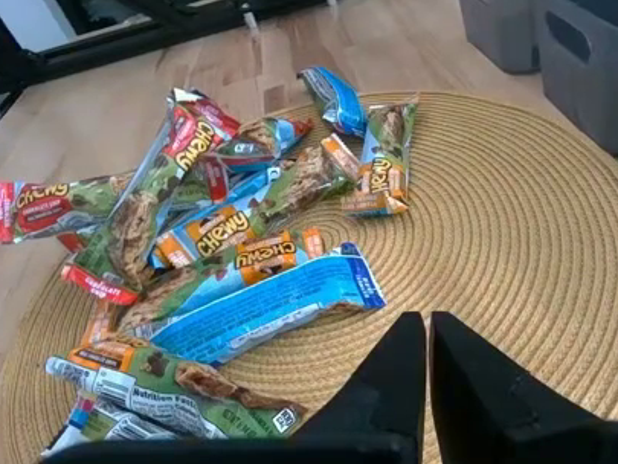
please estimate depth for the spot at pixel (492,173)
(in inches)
11.7 in.

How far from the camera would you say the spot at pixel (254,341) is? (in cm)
24.5 cm.

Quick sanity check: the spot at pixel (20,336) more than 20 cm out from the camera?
Yes.

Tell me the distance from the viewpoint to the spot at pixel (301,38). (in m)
0.577 m.

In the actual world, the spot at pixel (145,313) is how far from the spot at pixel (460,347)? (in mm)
219 mm.

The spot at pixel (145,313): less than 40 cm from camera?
Yes.

